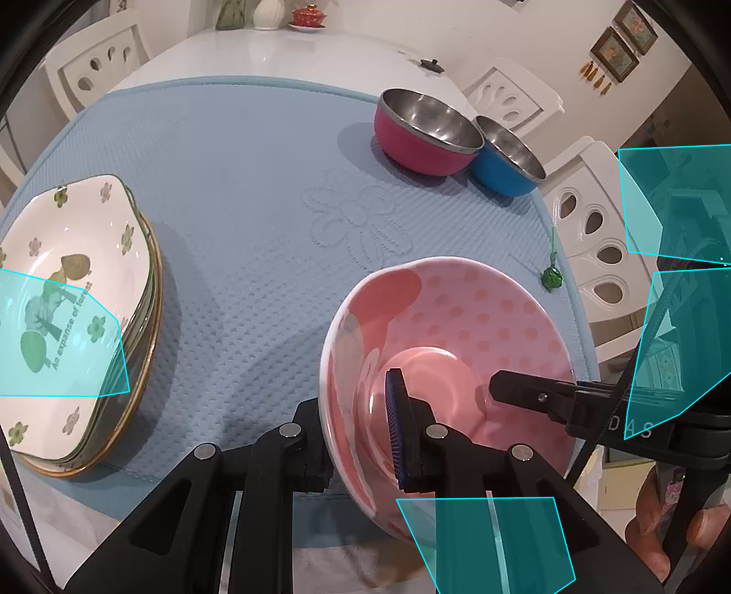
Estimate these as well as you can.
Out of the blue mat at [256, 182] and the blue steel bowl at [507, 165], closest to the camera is the blue mat.
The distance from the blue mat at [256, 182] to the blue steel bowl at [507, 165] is 25.7cm.
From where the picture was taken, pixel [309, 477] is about 6.6cm away.
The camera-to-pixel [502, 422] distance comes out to 14.9cm.
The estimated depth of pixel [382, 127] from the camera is 23.1cm.
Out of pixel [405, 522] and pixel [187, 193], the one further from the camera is pixel [187, 193].
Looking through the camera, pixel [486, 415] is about 16.1cm away.
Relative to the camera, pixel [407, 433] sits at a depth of 8.0cm.
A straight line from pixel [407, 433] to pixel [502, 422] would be 10.6cm long.
